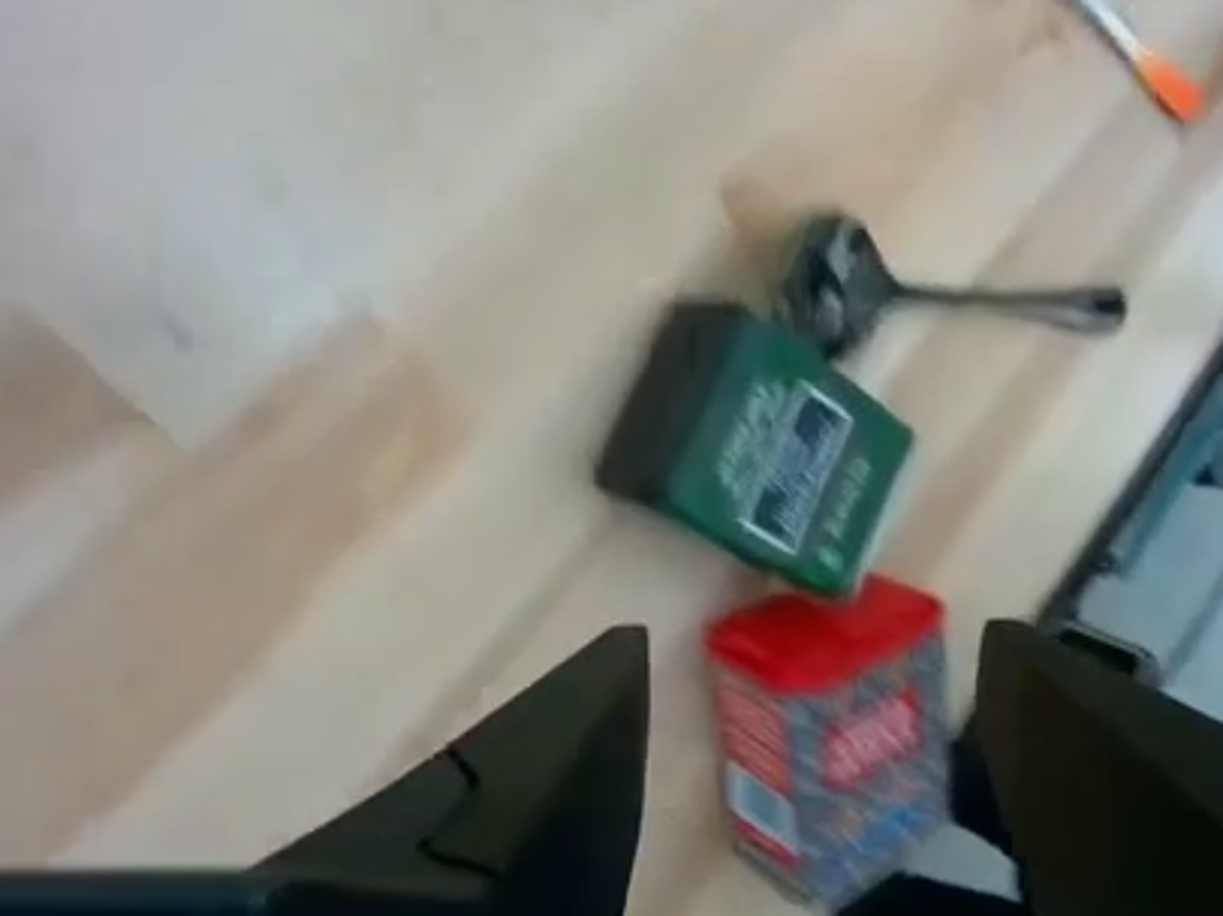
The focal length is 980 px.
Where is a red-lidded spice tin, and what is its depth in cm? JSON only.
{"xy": [832, 718], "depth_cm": 27.6}
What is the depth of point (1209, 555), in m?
2.192
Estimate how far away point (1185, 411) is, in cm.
44.8
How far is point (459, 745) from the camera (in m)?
0.076
